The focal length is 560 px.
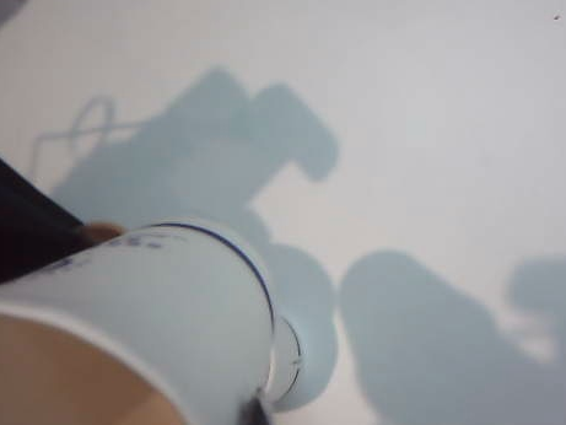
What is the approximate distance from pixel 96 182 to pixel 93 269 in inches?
14.03

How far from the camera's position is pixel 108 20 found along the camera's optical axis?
467 millimetres

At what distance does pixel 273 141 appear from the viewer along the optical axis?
391 mm

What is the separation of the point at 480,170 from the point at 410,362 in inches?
4.85

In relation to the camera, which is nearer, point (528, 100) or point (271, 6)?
point (528, 100)

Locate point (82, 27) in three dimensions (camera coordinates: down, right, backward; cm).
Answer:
(-15.8, -17.0, -47.5)

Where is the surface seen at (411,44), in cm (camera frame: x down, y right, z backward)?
(-11.4, 8.7, -37.2)

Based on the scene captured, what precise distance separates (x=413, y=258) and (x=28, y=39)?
384 millimetres

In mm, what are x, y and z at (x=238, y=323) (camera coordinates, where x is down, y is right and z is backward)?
(21, -8, -108)

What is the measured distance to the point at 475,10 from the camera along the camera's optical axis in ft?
1.190

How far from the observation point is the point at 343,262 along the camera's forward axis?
1.166 ft

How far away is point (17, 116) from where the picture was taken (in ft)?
1.562

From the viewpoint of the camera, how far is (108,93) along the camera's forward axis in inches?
17.69

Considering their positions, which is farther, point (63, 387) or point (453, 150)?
point (453, 150)

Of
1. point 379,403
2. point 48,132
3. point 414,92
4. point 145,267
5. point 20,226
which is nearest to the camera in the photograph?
point 145,267

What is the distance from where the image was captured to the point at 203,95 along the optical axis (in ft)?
1.375

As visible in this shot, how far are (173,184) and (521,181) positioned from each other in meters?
0.236

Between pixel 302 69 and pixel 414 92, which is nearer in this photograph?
pixel 414 92

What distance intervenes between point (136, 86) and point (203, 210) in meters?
0.123

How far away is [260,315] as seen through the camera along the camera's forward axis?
12.2 centimetres

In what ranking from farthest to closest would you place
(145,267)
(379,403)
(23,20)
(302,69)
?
(23,20), (302,69), (379,403), (145,267)

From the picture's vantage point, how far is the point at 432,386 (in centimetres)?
32.3

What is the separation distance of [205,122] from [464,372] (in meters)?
0.243
